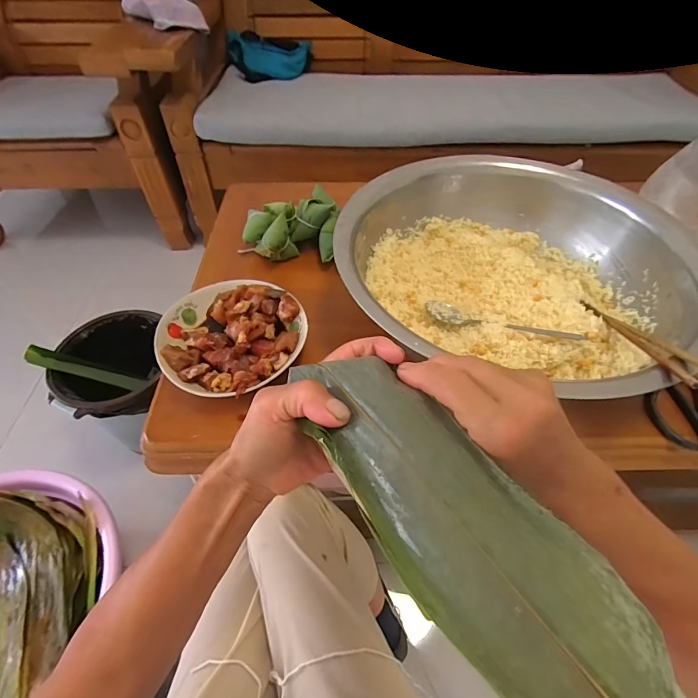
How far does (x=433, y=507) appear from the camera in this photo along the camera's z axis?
17.5 cm

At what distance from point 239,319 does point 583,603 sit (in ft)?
1.42

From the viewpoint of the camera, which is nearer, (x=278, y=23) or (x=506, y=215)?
(x=506, y=215)

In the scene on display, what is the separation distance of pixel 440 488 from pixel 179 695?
15.98 inches

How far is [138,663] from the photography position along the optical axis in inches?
9.36

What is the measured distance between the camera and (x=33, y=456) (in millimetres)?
947

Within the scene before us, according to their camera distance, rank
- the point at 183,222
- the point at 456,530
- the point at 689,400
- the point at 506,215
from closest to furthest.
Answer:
1. the point at 456,530
2. the point at 689,400
3. the point at 506,215
4. the point at 183,222

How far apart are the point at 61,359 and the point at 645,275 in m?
0.96

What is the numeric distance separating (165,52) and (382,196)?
76.2cm

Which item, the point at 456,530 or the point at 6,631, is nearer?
the point at 456,530

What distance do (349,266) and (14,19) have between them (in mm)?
1654

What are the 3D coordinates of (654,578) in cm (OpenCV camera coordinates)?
(15.9, 12.0, 20.3)

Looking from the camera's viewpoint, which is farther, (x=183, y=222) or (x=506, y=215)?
(x=183, y=222)

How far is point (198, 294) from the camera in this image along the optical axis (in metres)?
0.52

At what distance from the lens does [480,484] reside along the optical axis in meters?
0.18

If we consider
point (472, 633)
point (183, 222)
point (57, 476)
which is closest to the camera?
point (472, 633)

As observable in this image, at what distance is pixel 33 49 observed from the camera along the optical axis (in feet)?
4.28

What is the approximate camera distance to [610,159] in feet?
3.28

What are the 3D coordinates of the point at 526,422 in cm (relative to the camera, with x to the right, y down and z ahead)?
(8.3, 3.4, 18.3)

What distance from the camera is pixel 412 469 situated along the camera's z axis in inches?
7.40

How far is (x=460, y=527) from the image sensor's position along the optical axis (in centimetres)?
16.8

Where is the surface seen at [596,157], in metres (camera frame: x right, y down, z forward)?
(0.646, -0.499, 1.014)

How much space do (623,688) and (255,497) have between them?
0.20 meters
